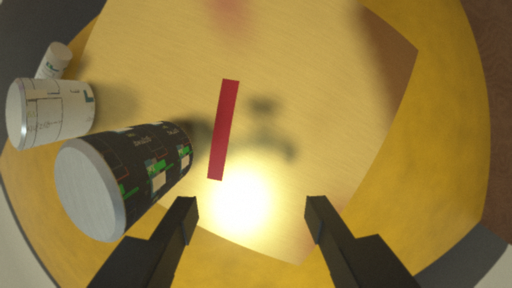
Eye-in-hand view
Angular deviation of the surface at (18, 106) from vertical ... 89°
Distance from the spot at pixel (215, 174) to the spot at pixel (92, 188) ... 5 inches
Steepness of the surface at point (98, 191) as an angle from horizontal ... 0°
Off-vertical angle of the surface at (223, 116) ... 90°
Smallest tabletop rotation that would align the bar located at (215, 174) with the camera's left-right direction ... 79°
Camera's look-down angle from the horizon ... 79°
